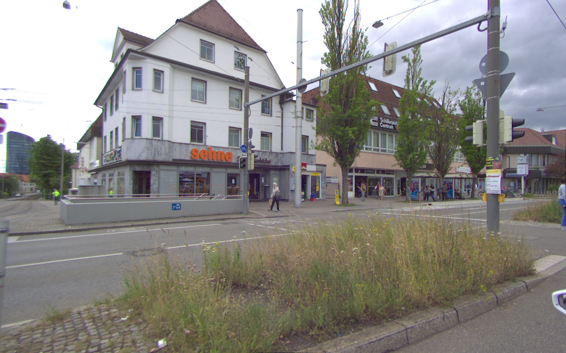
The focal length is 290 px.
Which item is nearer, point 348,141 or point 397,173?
point 348,141

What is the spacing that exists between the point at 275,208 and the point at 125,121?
10.9 meters

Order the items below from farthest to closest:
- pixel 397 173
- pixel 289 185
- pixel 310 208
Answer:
pixel 397 173 > pixel 289 185 > pixel 310 208

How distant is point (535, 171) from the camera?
50.9 m

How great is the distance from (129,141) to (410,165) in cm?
2287

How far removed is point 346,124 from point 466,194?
21.6 metres

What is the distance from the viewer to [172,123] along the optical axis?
19614mm

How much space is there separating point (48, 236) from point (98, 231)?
4.15 feet

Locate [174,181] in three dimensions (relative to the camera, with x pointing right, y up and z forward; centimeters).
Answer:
(-748, -19, 1961)

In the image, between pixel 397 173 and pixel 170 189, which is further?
pixel 397 173

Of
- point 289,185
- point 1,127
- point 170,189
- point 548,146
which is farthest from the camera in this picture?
point 548,146

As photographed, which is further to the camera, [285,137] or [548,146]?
[548,146]

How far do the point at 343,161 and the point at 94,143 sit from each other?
30.5 m

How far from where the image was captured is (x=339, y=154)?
22.2 metres

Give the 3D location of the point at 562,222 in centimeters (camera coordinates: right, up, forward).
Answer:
(912, -138, 953)

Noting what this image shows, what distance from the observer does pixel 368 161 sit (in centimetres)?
3062

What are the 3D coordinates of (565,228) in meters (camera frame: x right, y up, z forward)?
(8.64, -1.46, 8.94)

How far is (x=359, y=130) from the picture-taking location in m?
22.1

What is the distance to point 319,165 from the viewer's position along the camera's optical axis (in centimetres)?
2702

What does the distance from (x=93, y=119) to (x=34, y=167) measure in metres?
59.4

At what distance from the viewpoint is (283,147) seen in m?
25.4

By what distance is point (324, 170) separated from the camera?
2775 cm

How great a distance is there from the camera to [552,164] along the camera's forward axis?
153 ft
